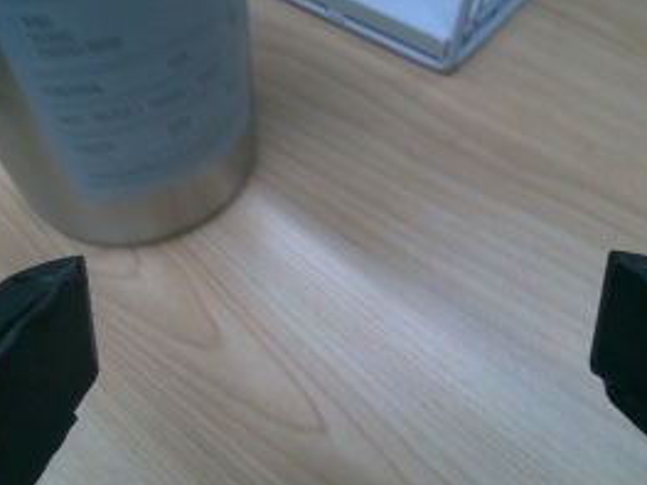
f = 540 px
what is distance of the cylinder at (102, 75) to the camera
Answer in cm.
12.0 centimetres.
